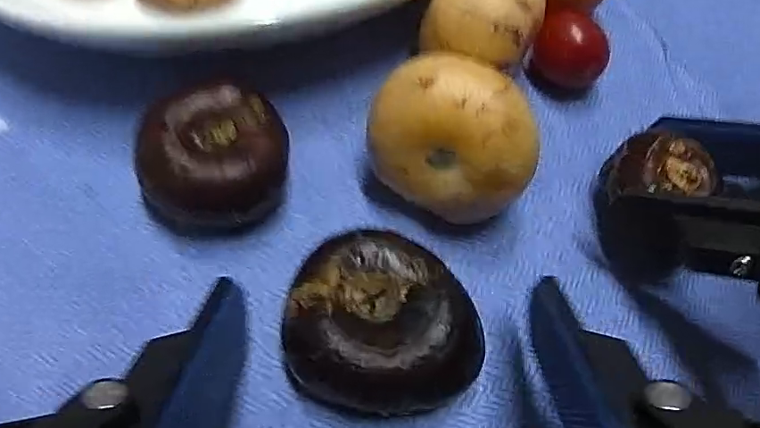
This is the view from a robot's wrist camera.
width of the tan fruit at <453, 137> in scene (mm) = 43
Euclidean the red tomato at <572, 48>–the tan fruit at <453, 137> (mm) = 68
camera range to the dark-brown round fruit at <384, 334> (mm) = 112
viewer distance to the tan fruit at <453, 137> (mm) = 128
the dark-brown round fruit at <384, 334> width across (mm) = 44
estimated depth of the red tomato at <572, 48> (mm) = 170
